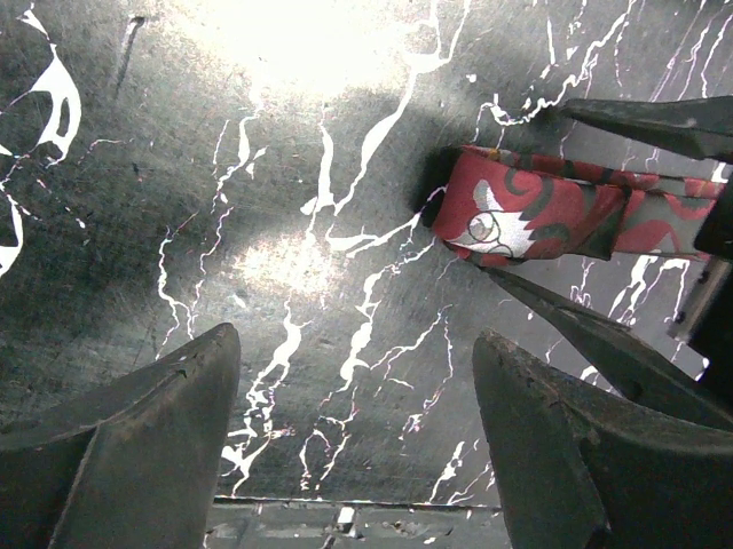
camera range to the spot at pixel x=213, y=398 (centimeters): 12.3
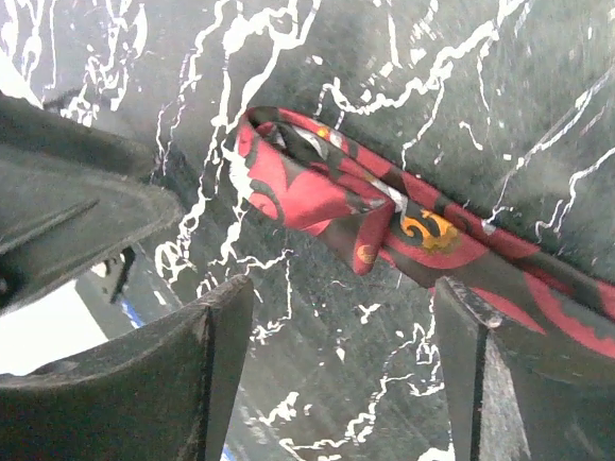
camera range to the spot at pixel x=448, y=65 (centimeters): 17.7
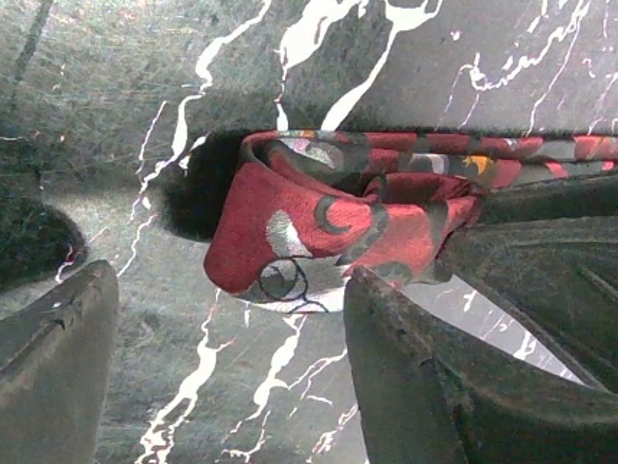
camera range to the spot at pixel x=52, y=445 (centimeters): 9.6
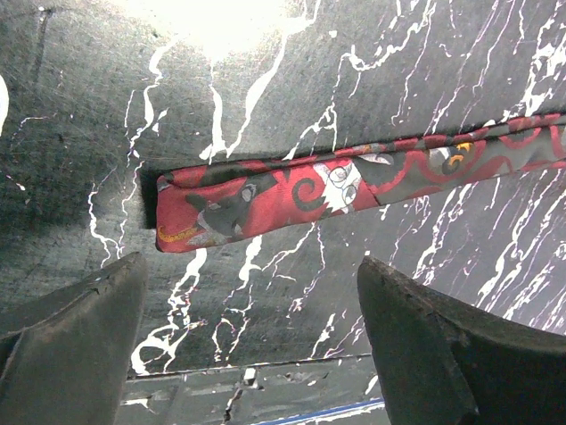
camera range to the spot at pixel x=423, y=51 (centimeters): 22.3
